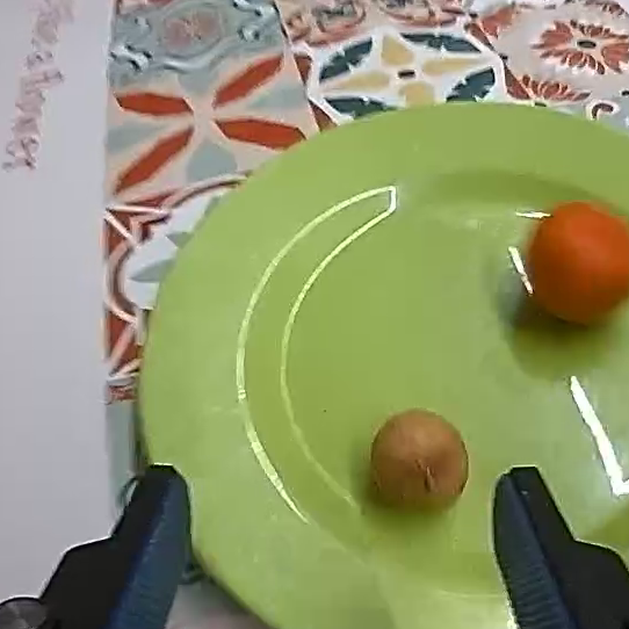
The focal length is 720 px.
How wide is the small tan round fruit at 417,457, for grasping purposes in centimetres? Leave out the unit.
2.6
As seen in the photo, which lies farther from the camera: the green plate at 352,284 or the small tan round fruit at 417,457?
green plate
